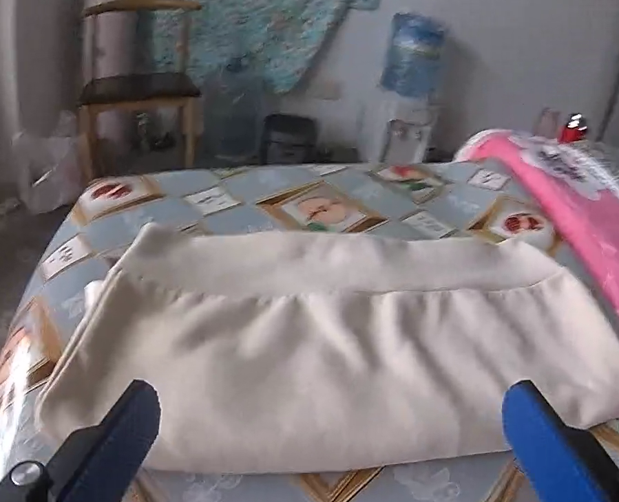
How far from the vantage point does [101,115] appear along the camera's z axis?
1523 millimetres

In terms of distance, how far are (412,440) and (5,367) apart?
1.117ft

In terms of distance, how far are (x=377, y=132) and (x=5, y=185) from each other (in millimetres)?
1618

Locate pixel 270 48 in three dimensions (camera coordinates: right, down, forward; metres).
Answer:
(-0.179, -0.912, 1.751)

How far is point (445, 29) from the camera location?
1574 millimetres

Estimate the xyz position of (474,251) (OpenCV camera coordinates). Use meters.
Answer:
(0.184, -0.001, 0.449)

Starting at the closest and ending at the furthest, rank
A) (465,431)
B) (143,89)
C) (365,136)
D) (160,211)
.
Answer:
(465,431)
(160,211)
(143,89)
(365,136)

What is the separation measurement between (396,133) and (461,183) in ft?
4.021

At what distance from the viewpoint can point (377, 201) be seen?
593 mm

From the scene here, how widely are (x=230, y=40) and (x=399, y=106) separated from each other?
805mm

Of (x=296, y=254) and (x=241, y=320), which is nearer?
(x=241, y=320)

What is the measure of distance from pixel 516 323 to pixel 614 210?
482 mm

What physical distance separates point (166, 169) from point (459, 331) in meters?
1.528

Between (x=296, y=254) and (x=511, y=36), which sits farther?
(x=511, y=36)

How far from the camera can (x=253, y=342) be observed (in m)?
0.313

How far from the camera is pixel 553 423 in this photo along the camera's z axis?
81 millimetres

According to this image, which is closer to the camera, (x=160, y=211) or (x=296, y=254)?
(x=296, y=254)

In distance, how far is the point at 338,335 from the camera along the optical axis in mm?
326

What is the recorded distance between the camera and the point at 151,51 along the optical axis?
1.651 metres

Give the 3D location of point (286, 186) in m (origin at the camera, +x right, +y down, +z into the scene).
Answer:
(-0.032, -0.092, 0.597)

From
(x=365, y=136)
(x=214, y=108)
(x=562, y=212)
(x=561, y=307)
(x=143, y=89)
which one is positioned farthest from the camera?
(x=365, y=136)

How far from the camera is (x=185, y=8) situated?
131.0cm

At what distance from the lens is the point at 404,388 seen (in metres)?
0.285
